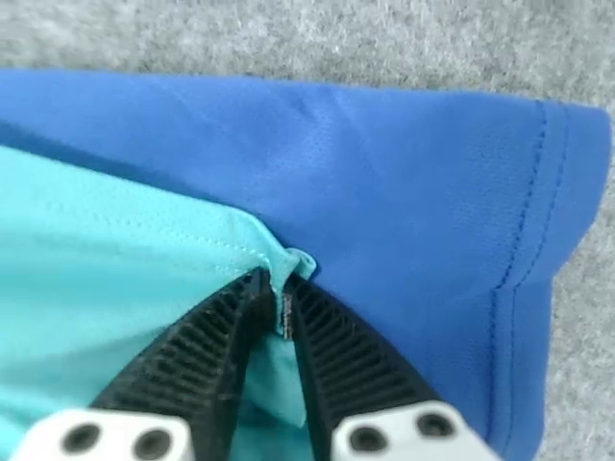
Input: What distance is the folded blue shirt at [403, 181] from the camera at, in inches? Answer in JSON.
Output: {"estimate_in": 4.6}
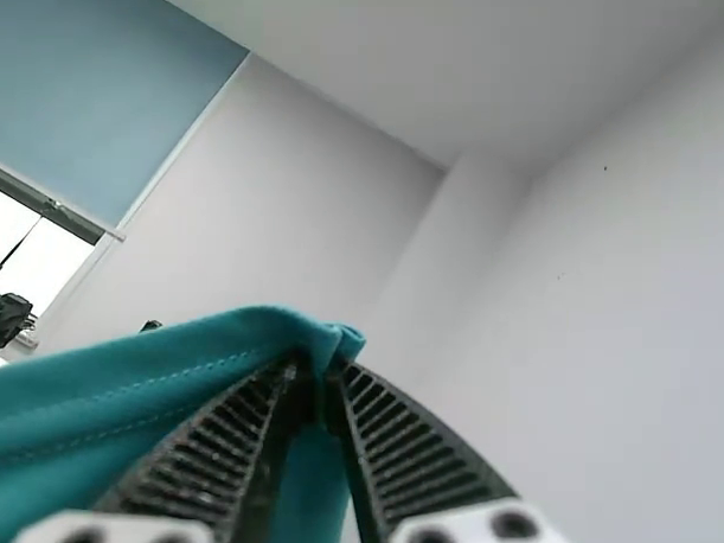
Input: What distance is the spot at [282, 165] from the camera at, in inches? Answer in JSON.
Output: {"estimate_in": 85.9}
